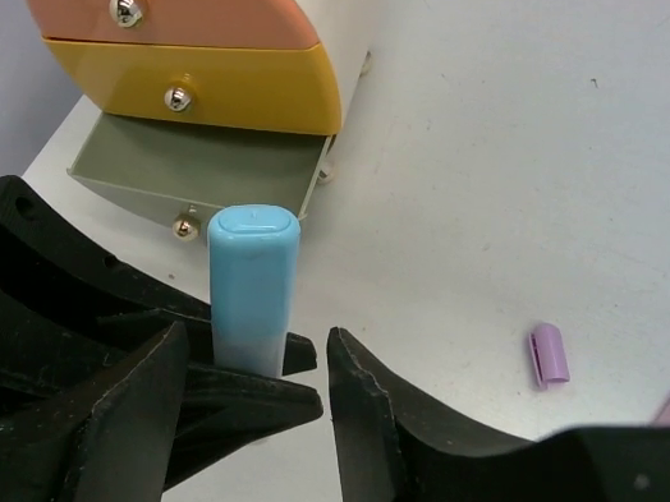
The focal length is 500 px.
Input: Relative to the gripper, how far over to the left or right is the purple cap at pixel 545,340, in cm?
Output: right by 19.2 cm
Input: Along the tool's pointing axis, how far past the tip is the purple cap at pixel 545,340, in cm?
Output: 10.8 cm
